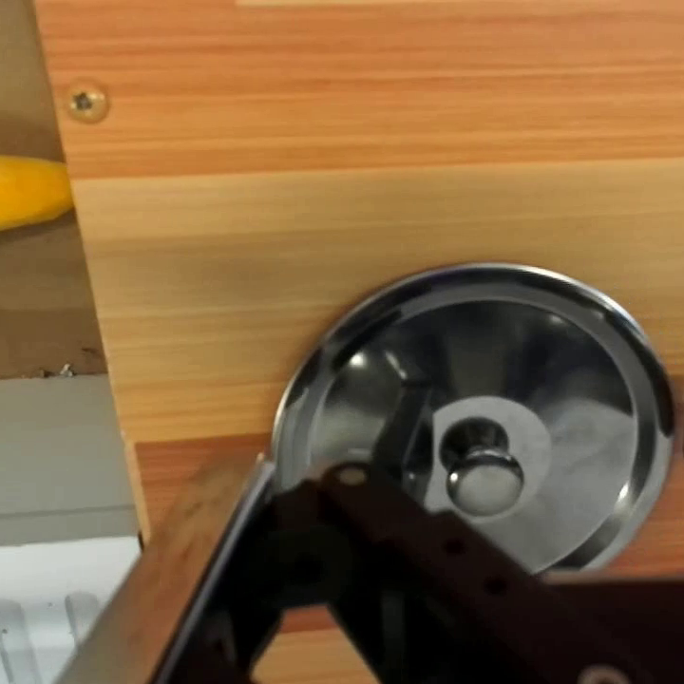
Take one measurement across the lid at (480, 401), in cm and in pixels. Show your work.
Actual span ≈ 9.4 cm
Endpoints: (312, 348), (668, 462)
Span in the image = √((668 - 312)² + (462 - 348)²) = 374 px
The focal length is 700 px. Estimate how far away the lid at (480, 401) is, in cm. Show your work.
Depth = focal length · actual span / span in the image = 700 · 9.4 / 374 = 17.6 cm
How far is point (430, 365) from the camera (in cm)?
16.4
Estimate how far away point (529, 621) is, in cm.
7.6
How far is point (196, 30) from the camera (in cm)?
13.7
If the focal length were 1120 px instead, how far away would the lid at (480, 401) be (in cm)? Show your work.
Depth = focal length · actual span / span in the image = 1120 · 9.4 / 374 = 28.1 cm
